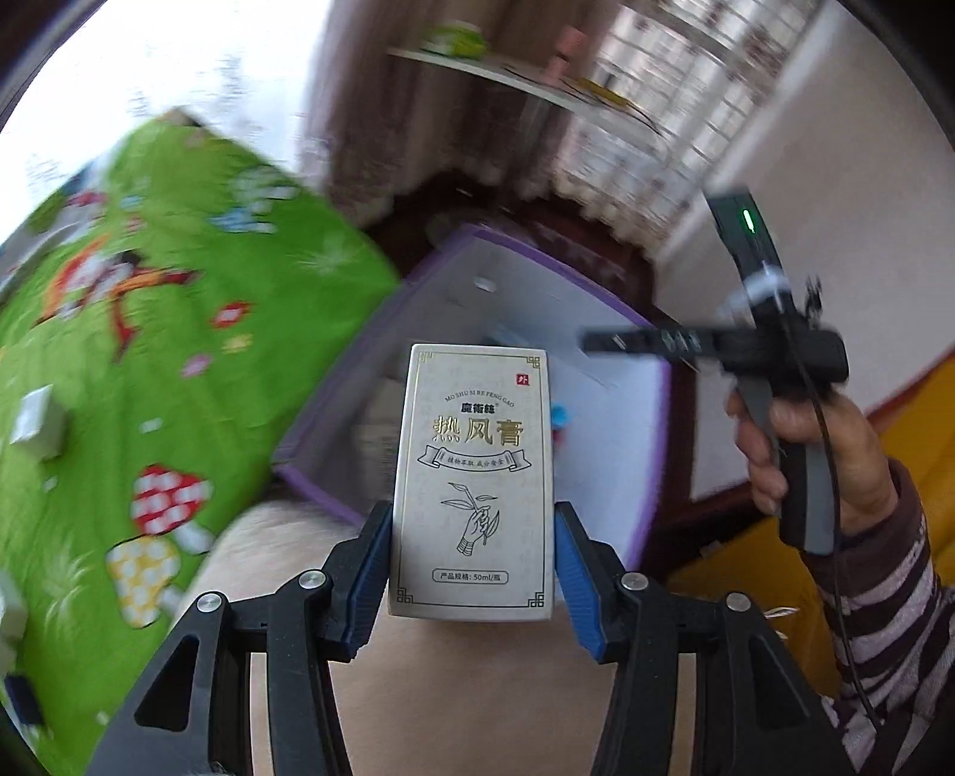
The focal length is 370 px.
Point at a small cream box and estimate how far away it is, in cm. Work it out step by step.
Location: (472, 537)
Endpoints: (396, 480), (552, 485)
Apparent size = √((552 − 396)² + (485 − 480)²) = 156 px
Real size ≈ 5.0 cm
Depth = focal length × real size ÷ apparent size = 370 × 5.0 ÷ 156 = 11.9 cm
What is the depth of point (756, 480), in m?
0.165
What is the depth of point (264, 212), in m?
0.268
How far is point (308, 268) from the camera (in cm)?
26.9
